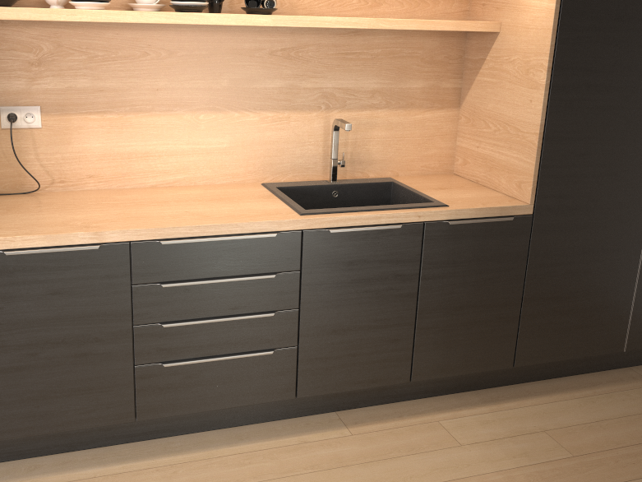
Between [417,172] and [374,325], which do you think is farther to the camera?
[417,172]

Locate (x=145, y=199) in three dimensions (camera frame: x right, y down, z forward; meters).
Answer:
(-0.68, -0.16, 2.82)

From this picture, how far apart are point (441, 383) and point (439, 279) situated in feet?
1.69

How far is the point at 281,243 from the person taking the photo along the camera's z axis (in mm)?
2646

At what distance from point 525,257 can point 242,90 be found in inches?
53.9

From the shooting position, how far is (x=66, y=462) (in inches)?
102

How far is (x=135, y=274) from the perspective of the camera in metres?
2.48

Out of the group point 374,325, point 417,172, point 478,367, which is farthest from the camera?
point 417,172

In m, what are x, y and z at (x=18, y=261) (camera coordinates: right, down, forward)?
(-0.98, 0.07, 2.33)

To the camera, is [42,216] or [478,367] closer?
[42,216]

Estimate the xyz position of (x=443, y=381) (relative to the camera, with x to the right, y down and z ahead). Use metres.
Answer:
(0.52, 0.60, 3.17)

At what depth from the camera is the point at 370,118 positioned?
328cm

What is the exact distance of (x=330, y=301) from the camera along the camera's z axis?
2793mm

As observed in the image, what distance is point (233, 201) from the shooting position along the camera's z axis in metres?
2.84

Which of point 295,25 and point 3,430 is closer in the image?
point 3,430

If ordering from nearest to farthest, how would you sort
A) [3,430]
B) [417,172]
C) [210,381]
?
[3,430]
[210,381]
[417,172]

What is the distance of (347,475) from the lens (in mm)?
2605

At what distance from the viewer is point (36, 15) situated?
2433 mm

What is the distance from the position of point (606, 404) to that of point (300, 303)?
4.74 ft

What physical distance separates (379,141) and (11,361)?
1808 mm

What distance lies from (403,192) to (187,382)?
1229 millimetres

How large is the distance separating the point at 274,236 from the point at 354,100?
36.0 inches

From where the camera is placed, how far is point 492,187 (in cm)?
323
